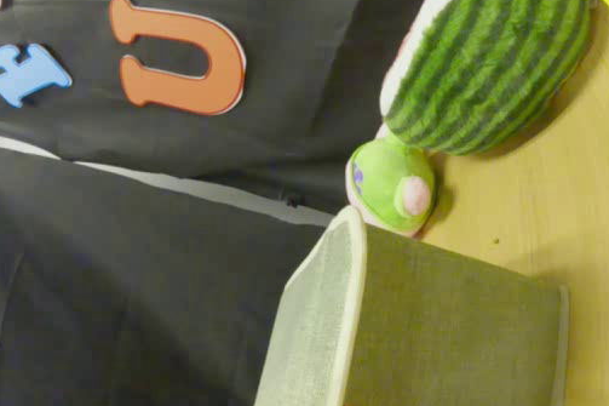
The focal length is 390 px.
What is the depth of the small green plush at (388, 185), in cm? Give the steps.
Actual size ≈ 12.4 cm
Endpoints: (346, 165), (434, 206)
Apparent size = √((434 − 346)² + (206 − 165)²) = 97 px
Depth = focal length × actual size ÷ apparent size = 390 × 12.4 ÷ 97 = 49.9 cm
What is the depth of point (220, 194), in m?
1.05
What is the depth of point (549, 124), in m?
0.30
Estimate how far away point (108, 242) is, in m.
0.98
